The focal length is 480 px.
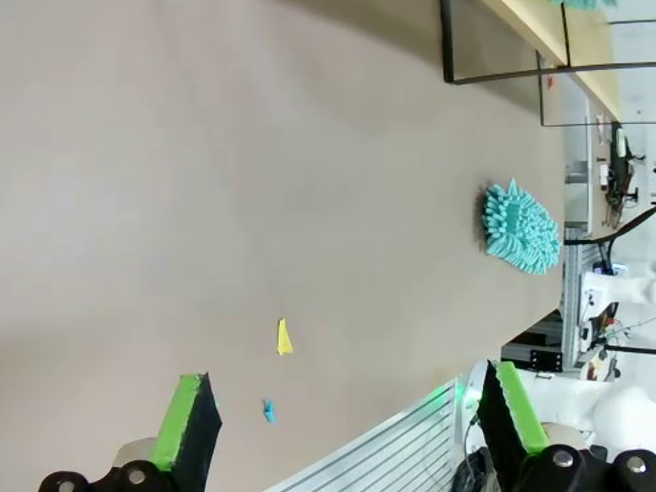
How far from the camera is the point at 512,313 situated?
785mm

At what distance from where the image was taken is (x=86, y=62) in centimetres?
25.3

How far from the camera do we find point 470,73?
624mm

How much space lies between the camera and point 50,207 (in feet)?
0.81

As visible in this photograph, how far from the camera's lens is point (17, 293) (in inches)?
9.12

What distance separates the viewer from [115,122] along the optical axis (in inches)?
10.72

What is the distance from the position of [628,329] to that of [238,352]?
3592 millimetres

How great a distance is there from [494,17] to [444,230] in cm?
39.6

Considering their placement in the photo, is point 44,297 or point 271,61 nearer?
point 44,297

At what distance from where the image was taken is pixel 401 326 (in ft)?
1.71

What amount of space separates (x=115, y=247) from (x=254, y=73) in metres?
0.17

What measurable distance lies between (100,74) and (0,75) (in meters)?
0.07

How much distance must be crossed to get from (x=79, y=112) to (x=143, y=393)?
18.4cm

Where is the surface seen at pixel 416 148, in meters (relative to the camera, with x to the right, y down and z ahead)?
(0.099, -0.111, 0.526)

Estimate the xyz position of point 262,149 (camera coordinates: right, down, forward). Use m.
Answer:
(-0.051, -0.074, 0.363)

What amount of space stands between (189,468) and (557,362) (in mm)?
2085

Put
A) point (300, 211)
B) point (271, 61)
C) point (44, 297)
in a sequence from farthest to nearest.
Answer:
point (300, 211) > point (271, 61) > point (44, 297)

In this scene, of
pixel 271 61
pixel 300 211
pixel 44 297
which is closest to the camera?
pixel 44 297

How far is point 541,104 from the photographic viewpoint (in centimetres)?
86.6

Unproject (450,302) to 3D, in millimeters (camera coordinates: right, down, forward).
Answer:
(160, 74, 606)

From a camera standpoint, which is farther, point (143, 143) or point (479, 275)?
point (479, 275)

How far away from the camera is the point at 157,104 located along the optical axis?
0.965ft

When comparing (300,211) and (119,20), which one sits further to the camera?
(300,211)
